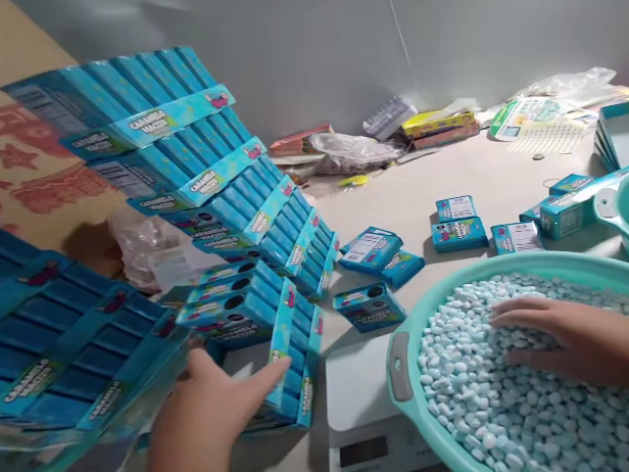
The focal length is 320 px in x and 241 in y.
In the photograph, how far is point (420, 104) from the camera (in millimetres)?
968

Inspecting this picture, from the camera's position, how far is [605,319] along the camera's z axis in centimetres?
20.7

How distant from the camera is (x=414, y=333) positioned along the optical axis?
0.349 meters

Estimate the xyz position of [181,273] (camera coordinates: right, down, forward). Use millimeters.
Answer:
(-253, 99, 763)

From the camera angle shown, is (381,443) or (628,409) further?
(381,443)

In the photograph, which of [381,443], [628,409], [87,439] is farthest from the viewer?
[87,439]

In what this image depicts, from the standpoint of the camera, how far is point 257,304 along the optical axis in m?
0.422

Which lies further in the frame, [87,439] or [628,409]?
[87,439]

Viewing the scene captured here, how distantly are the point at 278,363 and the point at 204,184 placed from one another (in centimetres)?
29.7

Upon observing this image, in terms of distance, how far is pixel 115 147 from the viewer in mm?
410

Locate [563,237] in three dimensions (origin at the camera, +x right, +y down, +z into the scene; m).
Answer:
(0.416, 0.005, 0.454)

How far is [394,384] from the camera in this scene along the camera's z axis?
312 mm

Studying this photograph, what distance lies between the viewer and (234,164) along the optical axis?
511mm

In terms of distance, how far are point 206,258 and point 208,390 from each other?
0.412 m

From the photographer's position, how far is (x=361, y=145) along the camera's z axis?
0.958m

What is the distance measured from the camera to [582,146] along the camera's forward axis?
62.9cm

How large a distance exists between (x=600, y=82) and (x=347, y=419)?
1.195 meters

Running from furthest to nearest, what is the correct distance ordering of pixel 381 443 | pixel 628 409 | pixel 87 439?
pixel 87 439, pixel 381 443, pixel 628 409

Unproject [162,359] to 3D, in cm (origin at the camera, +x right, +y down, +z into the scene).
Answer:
(-21.8, 25.0, 58.8)

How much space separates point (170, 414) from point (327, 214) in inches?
26.08

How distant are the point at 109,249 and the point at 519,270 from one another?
0.827 m

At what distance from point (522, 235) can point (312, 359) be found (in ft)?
1.363
